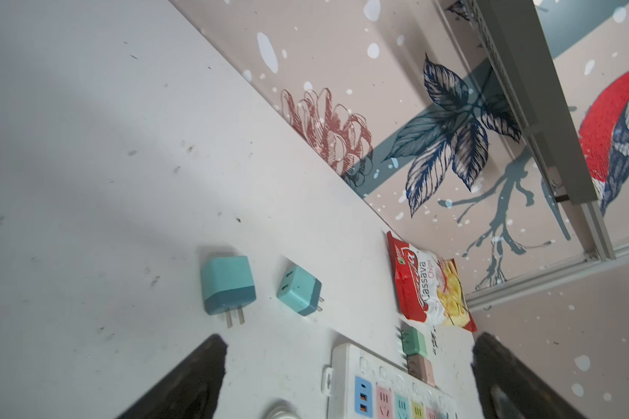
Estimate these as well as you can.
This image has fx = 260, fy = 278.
The teal plug @ (x=227, y=280) lies roughly 18.8 cm from the fingertips.
